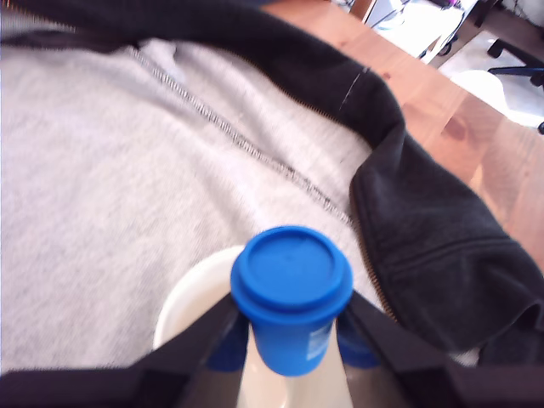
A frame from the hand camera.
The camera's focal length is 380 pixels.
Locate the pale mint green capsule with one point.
I don't see the pale mint green capsule anywhere in the frame.
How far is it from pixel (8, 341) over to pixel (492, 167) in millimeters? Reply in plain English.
In the real scene, pixel (8, 341) and pixel (492, 167) are separated by 393mm, point to point.
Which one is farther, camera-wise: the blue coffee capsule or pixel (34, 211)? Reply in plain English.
Between the blue coffee capsule and pixel (34, 211), the more distant from the lens is pixel (34, 211).
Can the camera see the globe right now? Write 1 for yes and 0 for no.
0
